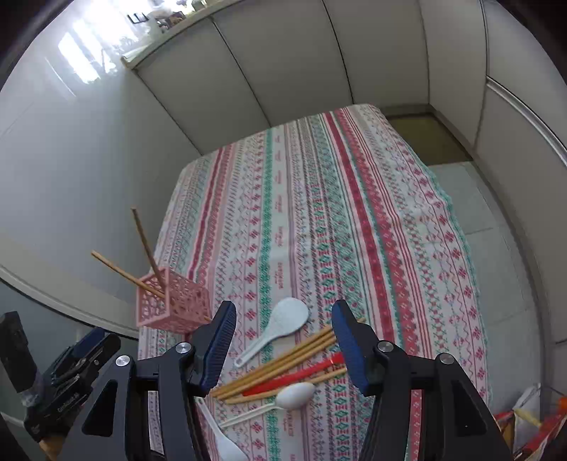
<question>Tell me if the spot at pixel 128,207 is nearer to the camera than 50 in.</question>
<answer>Yes.</answer>
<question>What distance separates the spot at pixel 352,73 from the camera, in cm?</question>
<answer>Estimated at 66.2 cm.</answer>
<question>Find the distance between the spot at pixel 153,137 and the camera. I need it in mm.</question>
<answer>700 mm or so.</answer>
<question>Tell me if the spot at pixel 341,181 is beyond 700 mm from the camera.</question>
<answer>No.</answer>
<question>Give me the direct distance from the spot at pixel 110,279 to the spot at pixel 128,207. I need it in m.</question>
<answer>The distance is about 0.246 m.</answer>
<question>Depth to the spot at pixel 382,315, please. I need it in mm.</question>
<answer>About 248 mm.</answer>
